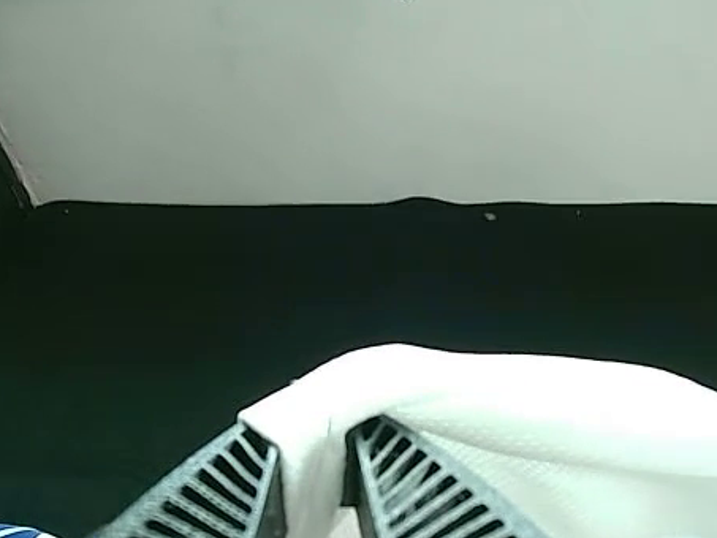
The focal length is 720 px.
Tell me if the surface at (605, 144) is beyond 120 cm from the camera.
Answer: No
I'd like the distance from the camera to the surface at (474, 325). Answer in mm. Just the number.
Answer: 563
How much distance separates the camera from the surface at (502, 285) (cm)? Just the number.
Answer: 59.7
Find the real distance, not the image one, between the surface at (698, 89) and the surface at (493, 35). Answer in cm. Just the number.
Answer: 16.3
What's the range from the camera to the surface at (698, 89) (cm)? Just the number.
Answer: 55.3
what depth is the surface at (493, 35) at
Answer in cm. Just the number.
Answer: 55.7
